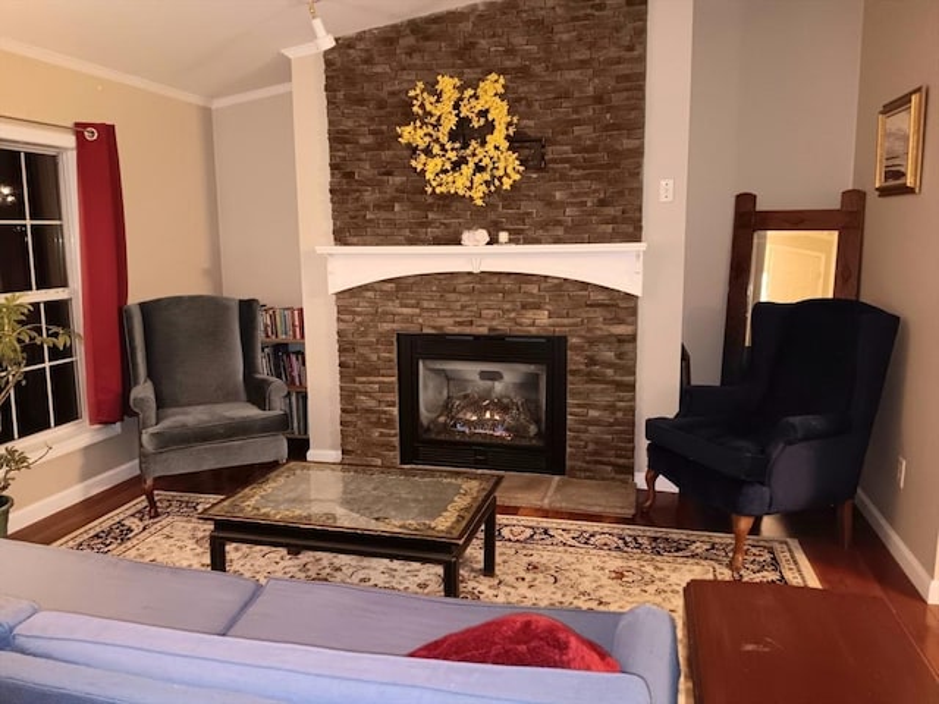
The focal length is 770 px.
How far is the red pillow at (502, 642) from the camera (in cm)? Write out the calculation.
Endpoints: (408, 652), (620, 666)
Real size ≈ 32.6 cm
Size in pixels = √((620 − 408)² + (666 − 652)²) = 212 px
Distance from the camera = focal length × real size / size in pixels = 770 × 32.6 / 212 = 118.4 cm
